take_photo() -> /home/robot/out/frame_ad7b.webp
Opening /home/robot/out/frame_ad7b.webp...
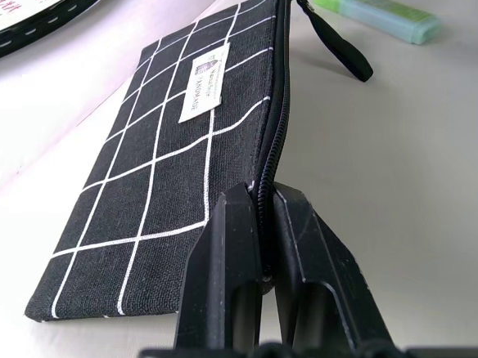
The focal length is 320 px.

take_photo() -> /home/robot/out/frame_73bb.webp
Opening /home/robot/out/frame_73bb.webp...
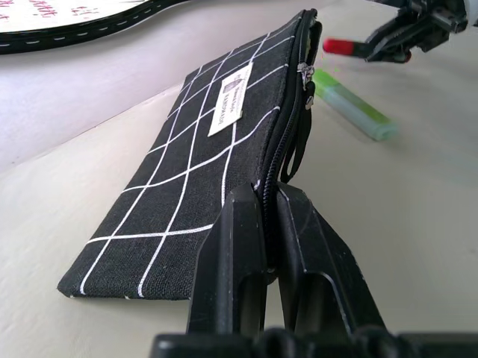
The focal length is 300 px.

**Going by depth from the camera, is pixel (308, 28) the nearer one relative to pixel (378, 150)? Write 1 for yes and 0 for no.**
1

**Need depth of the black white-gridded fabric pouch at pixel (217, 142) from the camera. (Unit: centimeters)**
15.6 centimeters

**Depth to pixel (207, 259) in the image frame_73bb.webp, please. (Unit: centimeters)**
6.6 centimeters

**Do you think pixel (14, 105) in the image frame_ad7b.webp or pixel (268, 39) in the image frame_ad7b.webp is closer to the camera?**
Pixel (268, 39) in the image frame_ad7b.webp

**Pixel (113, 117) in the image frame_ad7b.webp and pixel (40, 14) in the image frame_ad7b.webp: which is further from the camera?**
Pixel (40, 14) in the image frame_ad7b.webp

